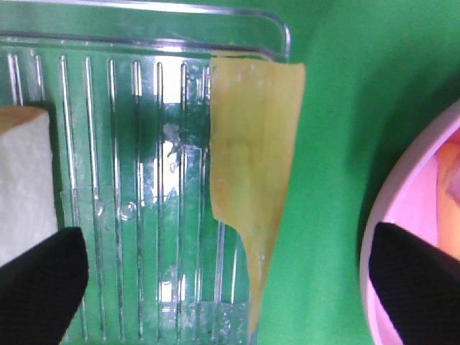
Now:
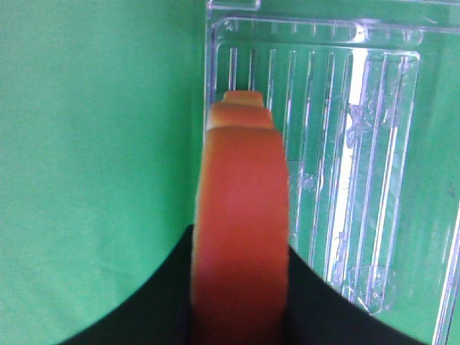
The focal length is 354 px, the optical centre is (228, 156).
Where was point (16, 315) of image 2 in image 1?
out of view
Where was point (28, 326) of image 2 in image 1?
out of view
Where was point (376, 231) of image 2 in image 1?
[216, 264]
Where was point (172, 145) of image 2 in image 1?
out of view
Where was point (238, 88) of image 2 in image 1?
[26, 104]
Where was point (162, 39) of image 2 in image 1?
out of view
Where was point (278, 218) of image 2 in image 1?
moved
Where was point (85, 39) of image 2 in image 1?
out of view
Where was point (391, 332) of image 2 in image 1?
on the gripper
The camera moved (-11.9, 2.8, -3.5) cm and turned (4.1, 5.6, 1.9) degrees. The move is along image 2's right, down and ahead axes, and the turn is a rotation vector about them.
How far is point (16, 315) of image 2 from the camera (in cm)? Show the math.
In image 1: out of view, so can't triangulate
Depth by eye: about 20.7 cm
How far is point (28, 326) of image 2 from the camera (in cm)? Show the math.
In image 1: out of view, so can't triangulate
Depth by eye: about 21.0 cm
